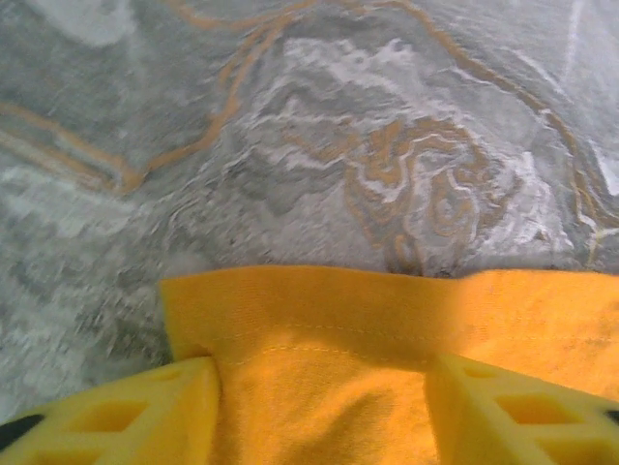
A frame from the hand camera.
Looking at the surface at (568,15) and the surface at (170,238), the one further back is the surface at (568,15).
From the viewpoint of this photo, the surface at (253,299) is 4 in away.
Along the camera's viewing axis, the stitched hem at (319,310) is 4 in out.
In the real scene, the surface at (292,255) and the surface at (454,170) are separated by 2 in, point to point.
